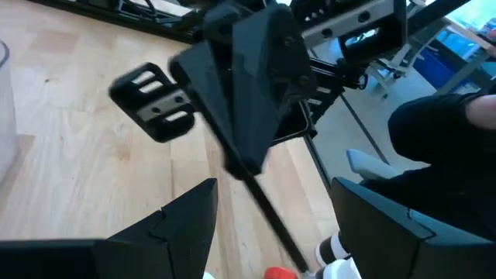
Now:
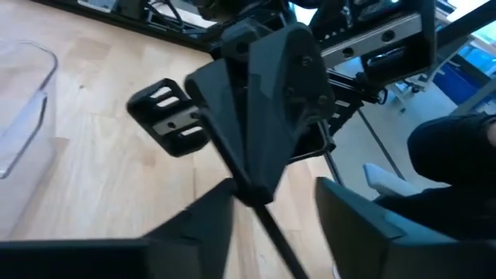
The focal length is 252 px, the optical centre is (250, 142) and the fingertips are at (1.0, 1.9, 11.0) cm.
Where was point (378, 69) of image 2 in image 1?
[355, 50]
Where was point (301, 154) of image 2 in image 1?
[283, 136]
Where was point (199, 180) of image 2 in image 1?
[177, 172]
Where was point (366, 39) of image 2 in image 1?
[344, 20]
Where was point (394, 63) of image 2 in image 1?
[369, 44]
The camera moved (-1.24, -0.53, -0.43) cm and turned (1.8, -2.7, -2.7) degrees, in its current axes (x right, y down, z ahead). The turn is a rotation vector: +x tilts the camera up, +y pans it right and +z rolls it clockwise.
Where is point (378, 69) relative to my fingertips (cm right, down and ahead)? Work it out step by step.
Same point in image 1: (355, 50)
Lens distortion: small
Corrected for the turn = (355, 50) rotated by (-1.8, 2.7, 2.7) degrees = (372, 62)
Parallax in y = 62 - 69 = -7 px, too small to triangulate
Depth by eye ≈ 15.0 cm
Right of the camera = (x - centre x) × depth / focal length = (378 - 250) × 15.0 / 252 = 7.6 cm
Down from the camera = (y - centre y) × depth / focal length = (69 - 142) × 15.0 / 252 = -4.3 cm
From the fingertips = (right, down, depth) - fingertips = (7.6, -4.3, 15.0) - (1.0, 1.9, 11.0) = (6.6, -6.2, 4.0) cm
Between the fingers? no
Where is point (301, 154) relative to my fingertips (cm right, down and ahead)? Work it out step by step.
Same point in image 1: (283, 136)
Lens distortion: small
Corrected for the turn = (283, 136) rotated by (-1.8, 2.7, 2.7) degrees = (295, 146)
Parallax in y = 146 - 154 = -8 px, too small to triangulate
Depth by eye ≈ 19.3 cm
Right of the camera = (x - centre x) × depth / focal length = (301 - 250) × 19.3 / 252 = 3.9 cm
Down from the camera = (y - centre y) × depth / focal length = (154 - 142) × 19.3 / 252 = 0.9 cm
From the fingertips = (right, down, depth) - fingertips = (3.9, 0.9, 19.3) - (1.0, 1.9, 11.0) = (2.9, -1.0, 8.3) cm
Between the fingers? no
